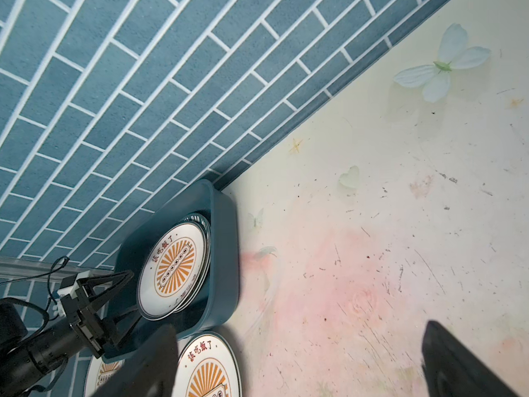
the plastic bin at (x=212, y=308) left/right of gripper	left
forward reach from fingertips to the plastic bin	22.6 centimeters
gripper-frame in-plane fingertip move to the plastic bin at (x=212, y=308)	11.8 centimeters left; 25.8 centimeters down
